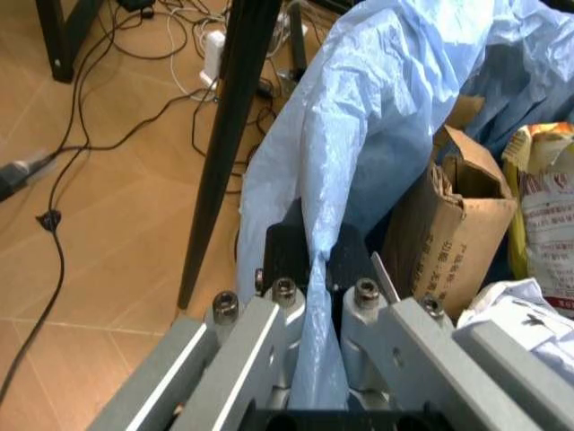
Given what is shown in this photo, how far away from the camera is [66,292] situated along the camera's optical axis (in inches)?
27.69

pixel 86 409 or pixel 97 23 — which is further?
pixel 97 23

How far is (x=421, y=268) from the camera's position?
0.122 meters

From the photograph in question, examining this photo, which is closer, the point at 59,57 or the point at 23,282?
the point at 23,282

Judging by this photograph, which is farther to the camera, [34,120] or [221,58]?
[221,58]

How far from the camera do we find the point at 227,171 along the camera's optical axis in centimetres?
46.2

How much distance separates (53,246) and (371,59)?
897 mm

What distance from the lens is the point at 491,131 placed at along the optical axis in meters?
0.160

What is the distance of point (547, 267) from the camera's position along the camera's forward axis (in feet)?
0.426

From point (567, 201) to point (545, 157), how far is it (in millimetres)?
16

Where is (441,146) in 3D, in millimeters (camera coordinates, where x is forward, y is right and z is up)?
(135, 74, 26)

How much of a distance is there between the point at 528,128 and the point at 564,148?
0.014 m

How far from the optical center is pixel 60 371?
0.631 m

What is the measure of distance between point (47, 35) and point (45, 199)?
0.401 metres

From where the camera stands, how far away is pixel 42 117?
0.902 meters

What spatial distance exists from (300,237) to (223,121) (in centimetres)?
34.0

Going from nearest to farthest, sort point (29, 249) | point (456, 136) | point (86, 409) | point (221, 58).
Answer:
point (456, 136), point (86, 409), point (29, 249), point (221, 58)

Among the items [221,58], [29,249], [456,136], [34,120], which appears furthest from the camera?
[221,58]

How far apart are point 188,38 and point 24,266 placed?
0.975 meters

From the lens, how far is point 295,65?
4.331 feet

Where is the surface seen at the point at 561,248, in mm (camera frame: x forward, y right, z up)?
(125, 121, -9)

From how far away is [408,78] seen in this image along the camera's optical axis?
0.358 ft

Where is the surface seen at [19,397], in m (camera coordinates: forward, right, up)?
(0.592, -0.541, -0.270)
